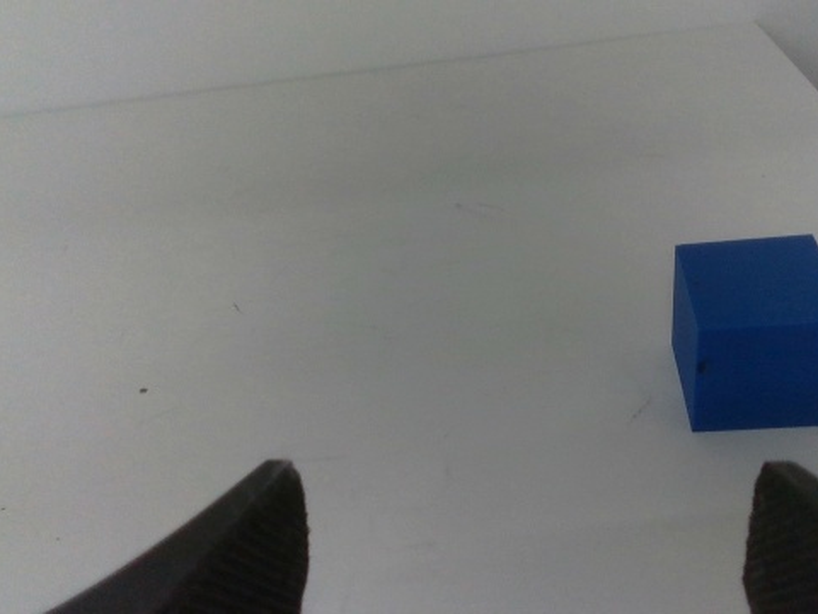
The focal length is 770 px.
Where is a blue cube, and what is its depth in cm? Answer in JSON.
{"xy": [762, 309], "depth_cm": 26.2}
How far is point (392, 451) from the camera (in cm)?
29.9
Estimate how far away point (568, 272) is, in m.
0.38
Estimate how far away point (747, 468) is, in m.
0.27
